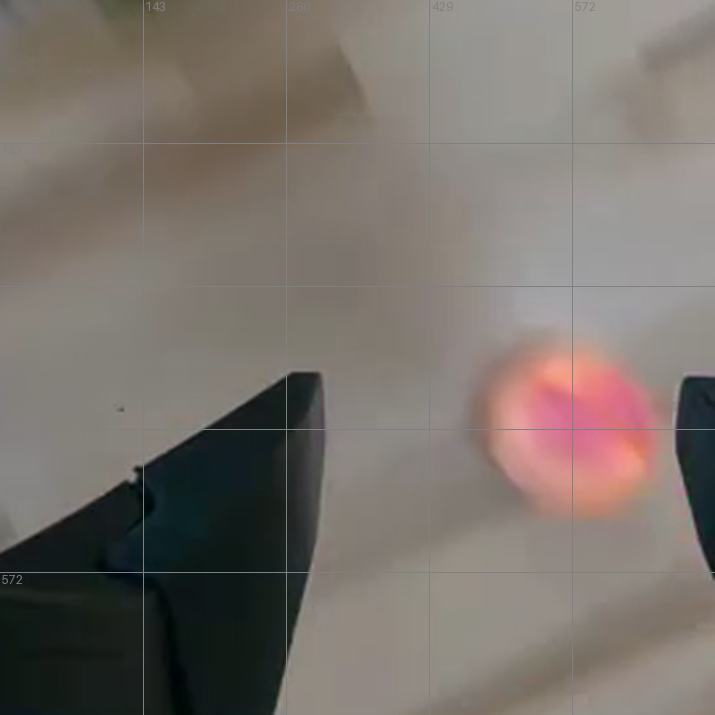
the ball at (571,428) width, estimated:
6.6 cm
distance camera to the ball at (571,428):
30.6 cm
